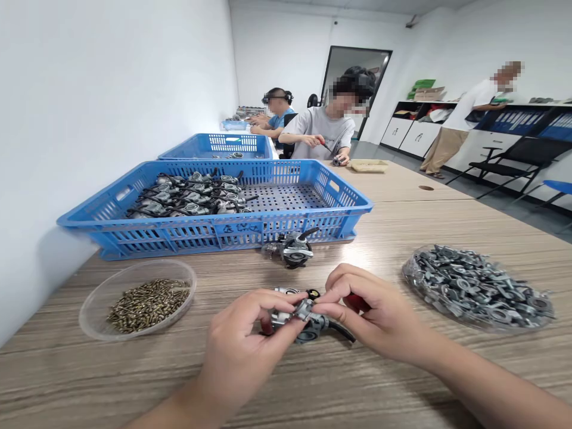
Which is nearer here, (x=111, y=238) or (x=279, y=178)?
(x=111, y=238)

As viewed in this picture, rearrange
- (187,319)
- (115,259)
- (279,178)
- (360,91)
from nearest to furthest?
(187,319)
(115,259)
(279,178)
(360,91)

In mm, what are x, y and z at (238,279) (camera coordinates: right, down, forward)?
(-95, 169, 372)

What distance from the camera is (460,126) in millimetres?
2386

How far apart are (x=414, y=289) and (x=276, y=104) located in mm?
1881

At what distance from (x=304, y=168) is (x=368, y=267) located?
512 millimetres

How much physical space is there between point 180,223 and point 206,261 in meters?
0.129

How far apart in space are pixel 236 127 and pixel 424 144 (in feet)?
12.715

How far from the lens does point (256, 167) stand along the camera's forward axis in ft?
2.318

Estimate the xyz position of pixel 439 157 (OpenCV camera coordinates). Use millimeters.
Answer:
(2293, -1123, 2860)

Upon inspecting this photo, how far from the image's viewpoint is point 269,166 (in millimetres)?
723

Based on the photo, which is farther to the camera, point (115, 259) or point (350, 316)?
point (115, 259)

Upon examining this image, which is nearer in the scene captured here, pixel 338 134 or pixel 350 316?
pixel 350 316

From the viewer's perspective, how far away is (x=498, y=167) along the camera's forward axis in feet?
8.643

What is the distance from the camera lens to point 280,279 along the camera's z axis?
376mm

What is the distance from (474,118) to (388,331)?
3481mm

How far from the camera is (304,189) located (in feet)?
2.414

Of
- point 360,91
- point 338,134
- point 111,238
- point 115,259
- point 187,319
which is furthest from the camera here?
point 338,134

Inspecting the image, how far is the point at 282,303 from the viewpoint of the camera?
0.660 ft

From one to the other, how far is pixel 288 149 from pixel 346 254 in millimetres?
1470

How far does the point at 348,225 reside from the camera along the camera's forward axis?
0.454m

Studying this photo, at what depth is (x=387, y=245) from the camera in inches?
19.58

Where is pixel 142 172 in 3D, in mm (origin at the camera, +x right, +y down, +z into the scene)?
(-445, -173, 571)
